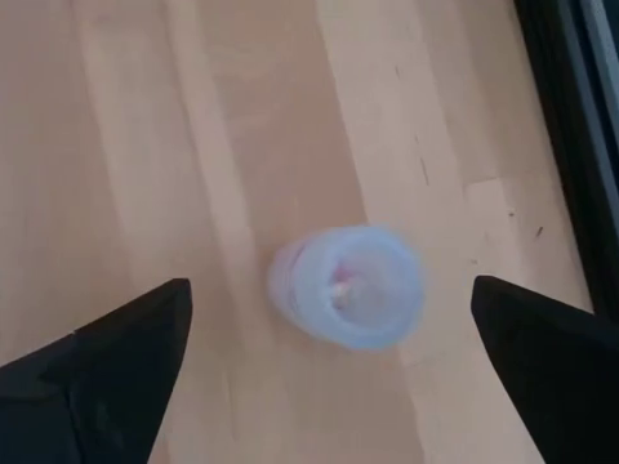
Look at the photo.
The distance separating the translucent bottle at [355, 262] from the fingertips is 1.2 cm.
